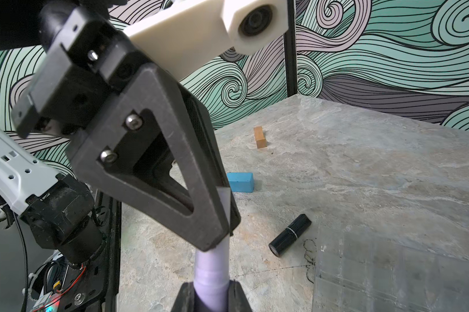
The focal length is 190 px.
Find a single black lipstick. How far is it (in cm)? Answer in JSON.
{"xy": [291, 234], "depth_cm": 26.5}
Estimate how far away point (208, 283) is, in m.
0.076
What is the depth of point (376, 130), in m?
0.376
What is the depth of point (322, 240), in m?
0.260
